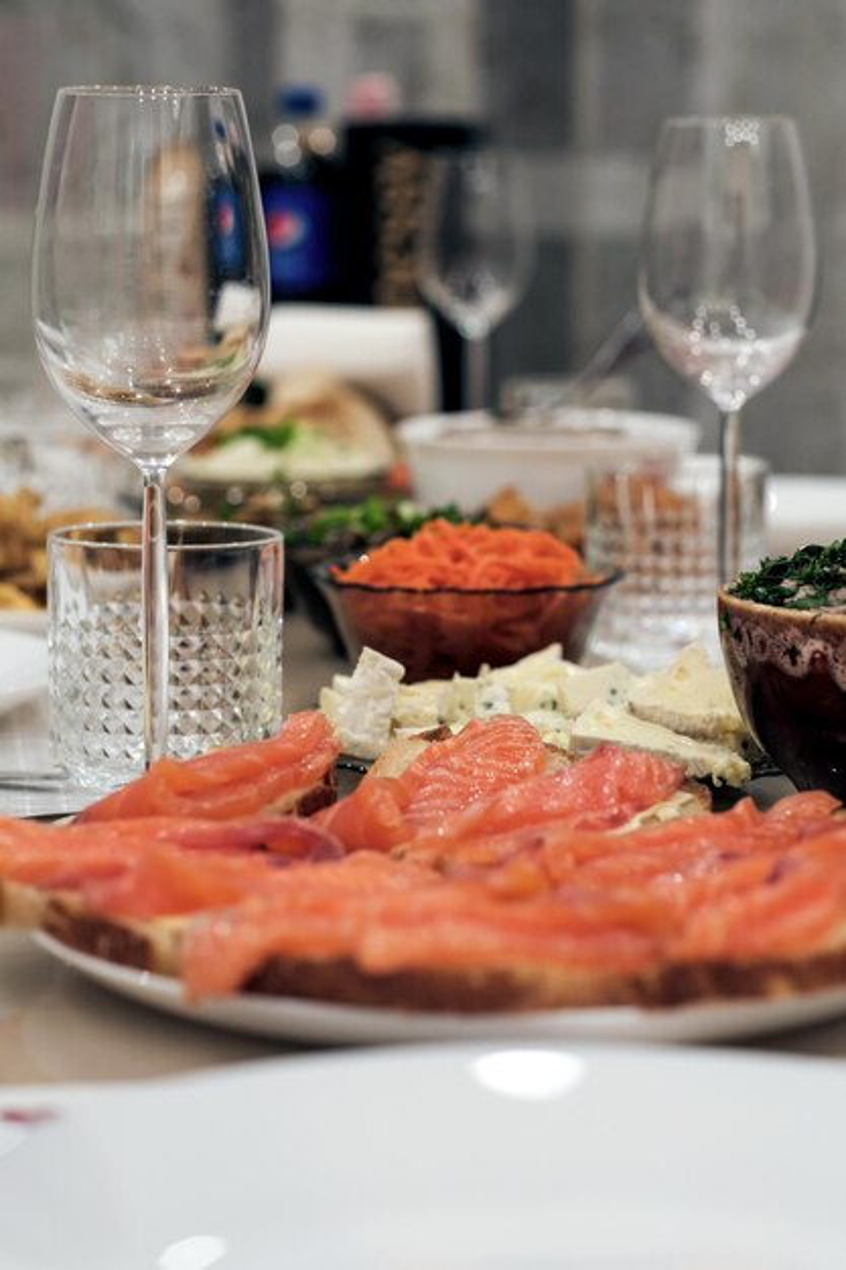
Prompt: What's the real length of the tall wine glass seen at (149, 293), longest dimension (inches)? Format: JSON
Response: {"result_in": 9.1}

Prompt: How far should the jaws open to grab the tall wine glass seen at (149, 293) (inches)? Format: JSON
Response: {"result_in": 3.1}

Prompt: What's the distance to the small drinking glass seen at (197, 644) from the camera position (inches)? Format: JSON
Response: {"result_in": 47.6}

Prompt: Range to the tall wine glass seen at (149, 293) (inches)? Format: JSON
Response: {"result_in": 43.1}

